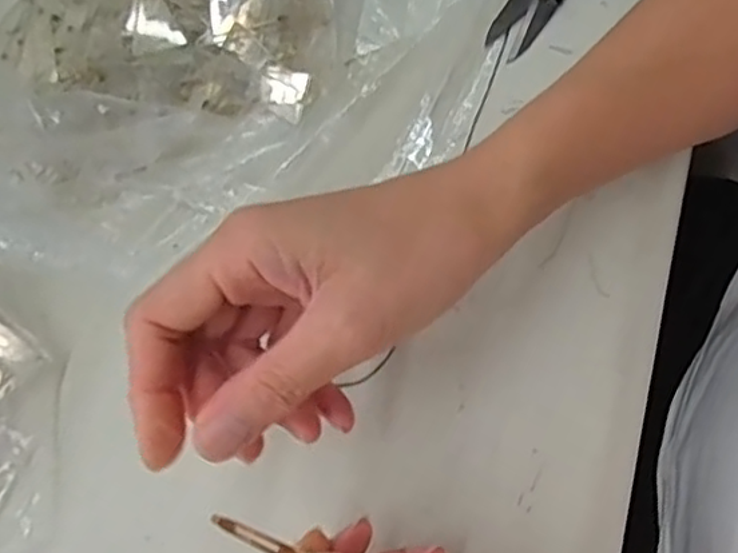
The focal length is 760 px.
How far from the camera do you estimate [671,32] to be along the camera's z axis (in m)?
0.282

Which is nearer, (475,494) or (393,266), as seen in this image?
(393,266)

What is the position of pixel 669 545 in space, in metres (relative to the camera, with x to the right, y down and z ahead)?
(0.173, 0.156, 0.426)

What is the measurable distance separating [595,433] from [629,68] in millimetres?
155

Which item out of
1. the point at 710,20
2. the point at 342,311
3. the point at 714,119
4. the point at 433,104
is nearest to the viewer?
the point at 342,311

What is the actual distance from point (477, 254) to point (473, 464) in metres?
0.114

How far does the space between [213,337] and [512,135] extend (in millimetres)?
129

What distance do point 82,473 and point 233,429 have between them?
0.463 ft

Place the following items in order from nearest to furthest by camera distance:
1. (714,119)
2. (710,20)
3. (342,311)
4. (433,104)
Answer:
(342,311) < (710,20) < (714,119) < (433,104)

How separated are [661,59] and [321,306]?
164 mm

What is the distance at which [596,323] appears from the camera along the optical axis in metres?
0.331

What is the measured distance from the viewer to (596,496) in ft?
1.040

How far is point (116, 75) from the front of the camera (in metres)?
0.380

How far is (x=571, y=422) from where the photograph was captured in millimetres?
325

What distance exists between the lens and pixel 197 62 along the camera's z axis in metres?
0.374

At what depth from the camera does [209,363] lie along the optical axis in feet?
0.927

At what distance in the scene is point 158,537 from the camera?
352mm

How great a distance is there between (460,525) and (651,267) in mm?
141

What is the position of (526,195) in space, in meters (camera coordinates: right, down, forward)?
(0.057, -0.029, 0.269)

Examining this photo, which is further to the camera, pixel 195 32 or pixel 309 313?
pixel 195 32

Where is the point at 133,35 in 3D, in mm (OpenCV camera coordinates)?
(-109, -115, 380)

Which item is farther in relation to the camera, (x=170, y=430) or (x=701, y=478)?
(x=701, y=478)

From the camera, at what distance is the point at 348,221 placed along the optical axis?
25.5cm
